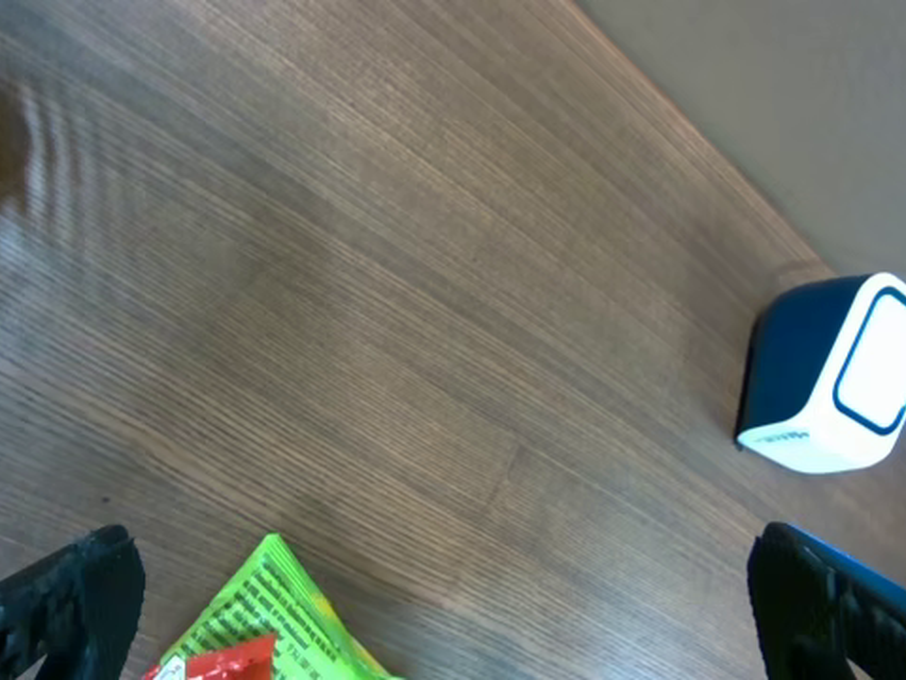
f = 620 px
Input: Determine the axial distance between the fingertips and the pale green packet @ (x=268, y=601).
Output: 0.094 metres
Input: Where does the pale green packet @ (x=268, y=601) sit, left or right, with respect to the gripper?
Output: left
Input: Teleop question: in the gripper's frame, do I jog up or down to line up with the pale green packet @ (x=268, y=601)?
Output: down
